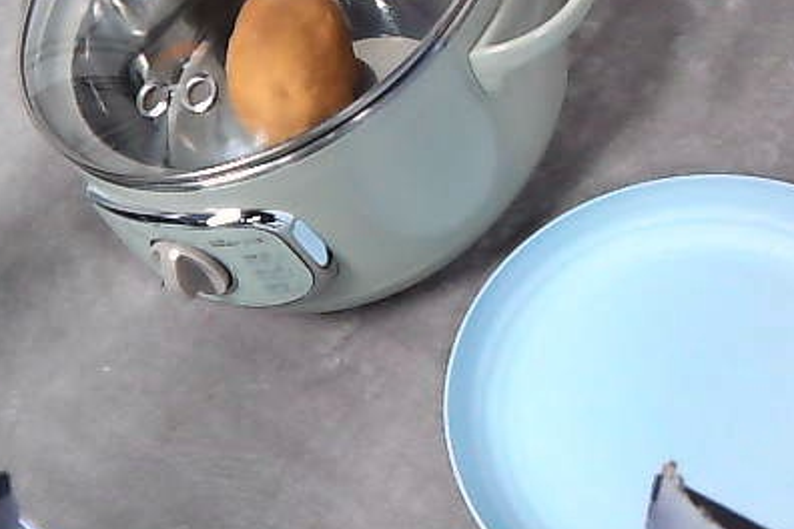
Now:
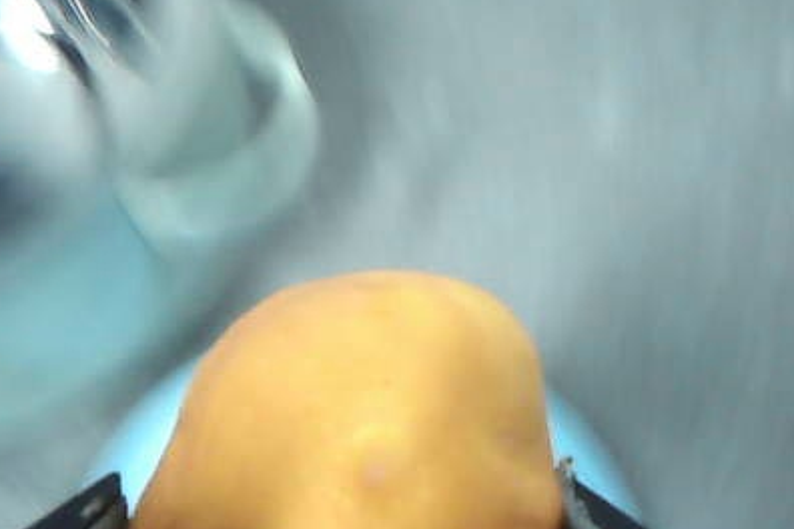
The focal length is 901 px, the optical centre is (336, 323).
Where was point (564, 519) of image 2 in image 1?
on the gripper
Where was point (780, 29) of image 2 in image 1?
out of view
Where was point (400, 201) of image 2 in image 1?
[699, 96]
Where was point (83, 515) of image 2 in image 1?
on the gripper
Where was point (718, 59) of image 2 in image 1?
out of view
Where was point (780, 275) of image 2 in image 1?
out of view
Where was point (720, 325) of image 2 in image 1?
out of view
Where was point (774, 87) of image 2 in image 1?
out of view
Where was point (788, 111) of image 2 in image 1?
out of view
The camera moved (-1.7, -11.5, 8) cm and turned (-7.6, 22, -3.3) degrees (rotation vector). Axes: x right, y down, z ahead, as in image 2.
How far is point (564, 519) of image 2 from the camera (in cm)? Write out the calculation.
Same point in image 1: it moves with the camera, so can't triangulate
Depth ≈ 11.9 cm
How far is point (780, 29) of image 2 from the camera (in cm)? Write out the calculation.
Same point in image 1: out of view, so can't triangulate
Depth ≈ 40.2 cm
